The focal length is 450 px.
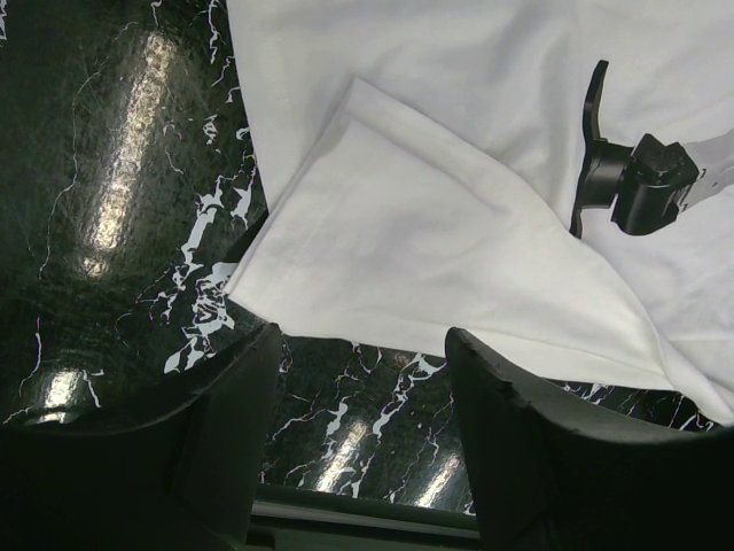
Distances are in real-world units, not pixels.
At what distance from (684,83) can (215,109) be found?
0.26 m

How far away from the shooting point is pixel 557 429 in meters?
0.07

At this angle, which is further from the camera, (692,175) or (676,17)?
(692,175)

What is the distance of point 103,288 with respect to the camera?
230 mm

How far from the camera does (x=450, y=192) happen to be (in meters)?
0.24

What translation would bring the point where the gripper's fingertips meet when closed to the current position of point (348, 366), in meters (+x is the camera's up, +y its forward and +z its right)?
(-0.037, 0.140, -0.011)

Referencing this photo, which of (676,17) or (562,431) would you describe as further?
(676,17)

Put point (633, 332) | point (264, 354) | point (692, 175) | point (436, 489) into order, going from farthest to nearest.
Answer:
point (436, 489)
point (633, 332)
point (692, 175)
point (264, 354)

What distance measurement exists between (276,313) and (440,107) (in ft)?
0.46

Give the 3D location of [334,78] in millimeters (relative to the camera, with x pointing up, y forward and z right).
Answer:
(94, 209, -16)

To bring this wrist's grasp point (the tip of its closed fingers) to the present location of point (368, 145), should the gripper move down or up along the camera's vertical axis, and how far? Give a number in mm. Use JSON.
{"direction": "up", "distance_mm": 87}

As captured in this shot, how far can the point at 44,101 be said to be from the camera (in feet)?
0.62

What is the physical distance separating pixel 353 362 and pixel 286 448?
83 mm

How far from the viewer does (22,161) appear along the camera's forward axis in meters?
0.20

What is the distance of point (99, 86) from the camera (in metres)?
0.19

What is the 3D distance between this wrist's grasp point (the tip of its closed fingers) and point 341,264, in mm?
102

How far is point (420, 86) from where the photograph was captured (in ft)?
0.72

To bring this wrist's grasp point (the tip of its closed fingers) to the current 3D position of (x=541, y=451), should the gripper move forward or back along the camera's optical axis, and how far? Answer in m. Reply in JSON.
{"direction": "back", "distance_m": 0.077}

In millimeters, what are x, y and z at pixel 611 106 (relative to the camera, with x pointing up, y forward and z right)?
(97, 246, 135)

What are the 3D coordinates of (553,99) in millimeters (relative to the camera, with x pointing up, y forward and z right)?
(96, 236, 98)

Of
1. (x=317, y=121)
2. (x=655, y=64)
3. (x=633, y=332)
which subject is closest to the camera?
(x=317, y=121)

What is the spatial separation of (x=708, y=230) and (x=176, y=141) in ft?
1.11

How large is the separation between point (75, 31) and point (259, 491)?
295 mm

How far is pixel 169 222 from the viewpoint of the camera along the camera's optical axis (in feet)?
0.73

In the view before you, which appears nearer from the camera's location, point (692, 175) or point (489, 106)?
point (489, 106)

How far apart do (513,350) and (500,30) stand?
7.69 inches

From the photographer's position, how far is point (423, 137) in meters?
0.23
